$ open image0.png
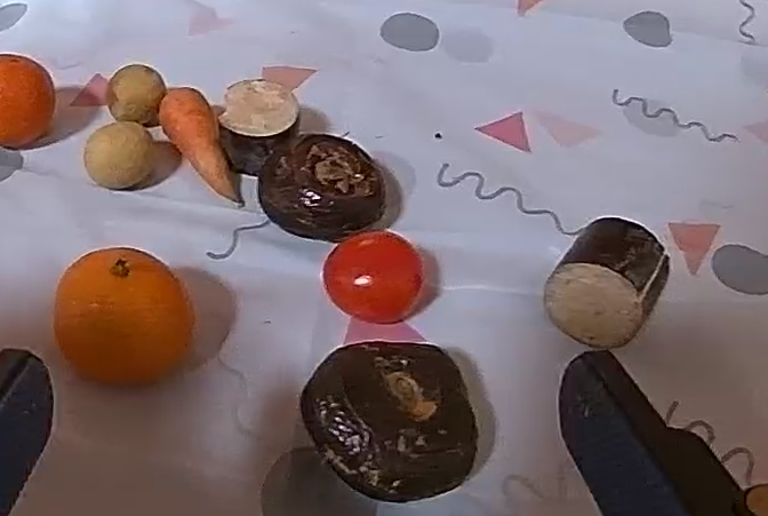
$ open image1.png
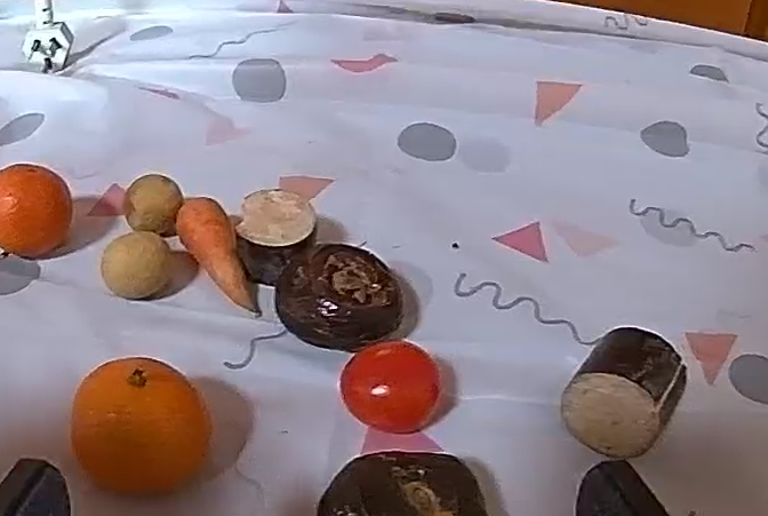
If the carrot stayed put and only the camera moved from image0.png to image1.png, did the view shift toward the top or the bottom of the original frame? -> The top.
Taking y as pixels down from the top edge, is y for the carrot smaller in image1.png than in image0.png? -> No.
